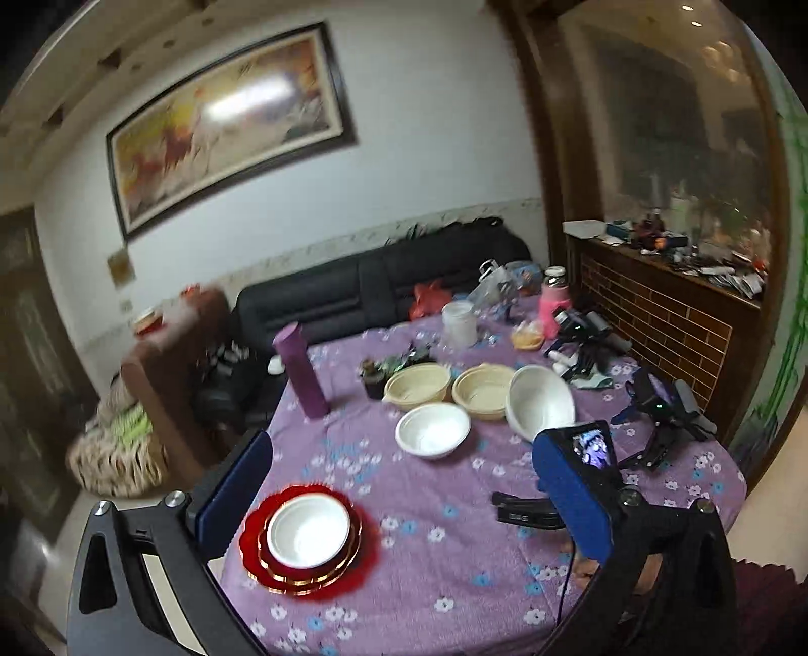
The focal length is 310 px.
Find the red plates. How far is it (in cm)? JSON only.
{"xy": [353, 550], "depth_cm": 34.7}
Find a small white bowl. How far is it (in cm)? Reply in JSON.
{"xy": [309, 530], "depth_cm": 39.6}
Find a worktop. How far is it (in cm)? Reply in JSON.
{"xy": [454, 555], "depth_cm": 34.9}
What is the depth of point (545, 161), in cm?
152.2
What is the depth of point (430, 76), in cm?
147.7
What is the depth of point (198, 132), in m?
1.39
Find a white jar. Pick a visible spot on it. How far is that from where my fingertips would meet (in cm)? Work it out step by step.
Where the fingertips would meet: pixel (402, 420), depth ≈ 13.1 cm
White jar: pixel (459, 323), depth ≈ 79.1 cm
Forward = object depth - fingertip depth = 79.1 - 13.1 = 66.0 cm
Right of the fingertips ≈ 14.6 cm
Down from the fingertips ≈ -7.5 cm
Total distance = √(forward² + right² + down²) = √(66.0² + 14.6² + (-7.5)²) = 68.0 cm
